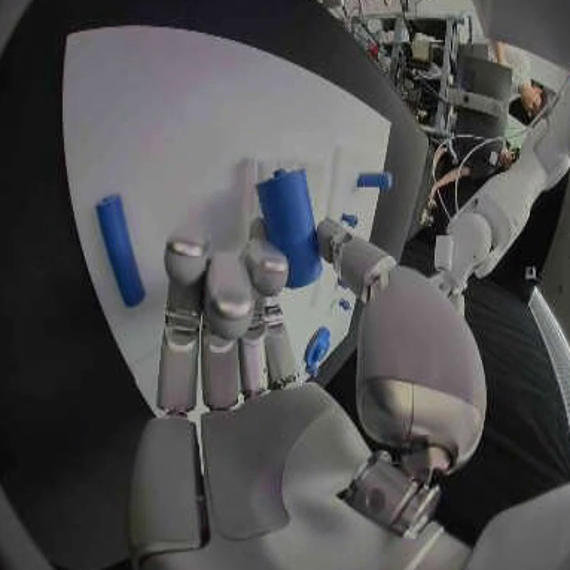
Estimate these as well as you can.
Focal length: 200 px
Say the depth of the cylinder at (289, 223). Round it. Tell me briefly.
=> Roughly 5 inches from the viewpoint.
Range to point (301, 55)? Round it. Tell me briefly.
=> Looks like 5 inches.
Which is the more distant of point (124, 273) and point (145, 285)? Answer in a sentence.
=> The more distant is point (145, 285).
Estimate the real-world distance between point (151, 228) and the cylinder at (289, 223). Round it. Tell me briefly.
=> Approximately 3 inches.
